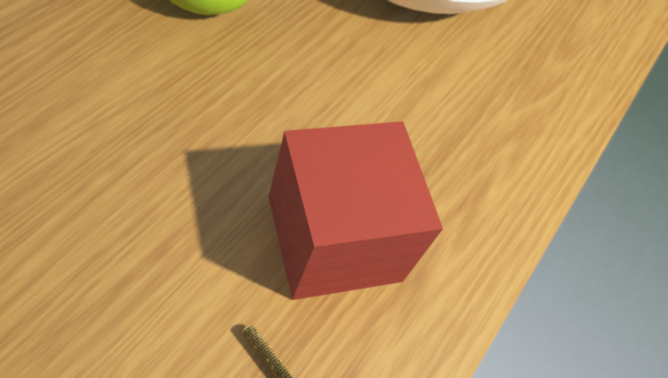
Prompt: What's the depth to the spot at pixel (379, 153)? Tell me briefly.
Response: About 26.1 cm.

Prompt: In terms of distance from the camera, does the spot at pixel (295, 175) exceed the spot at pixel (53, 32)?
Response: no

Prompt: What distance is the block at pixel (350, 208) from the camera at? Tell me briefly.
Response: About 24.4 cm from the camera.

